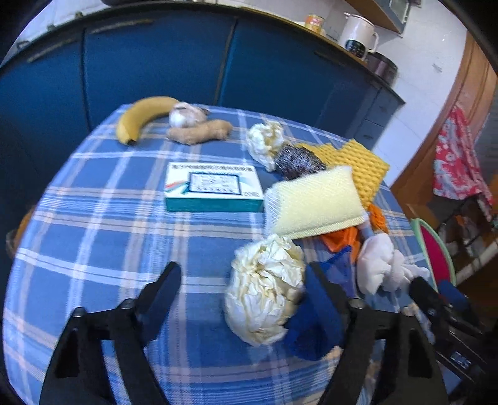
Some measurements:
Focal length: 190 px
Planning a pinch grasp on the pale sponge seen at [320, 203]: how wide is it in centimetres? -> 5.2cm.
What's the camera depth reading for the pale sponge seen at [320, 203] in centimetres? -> 15.1cm.
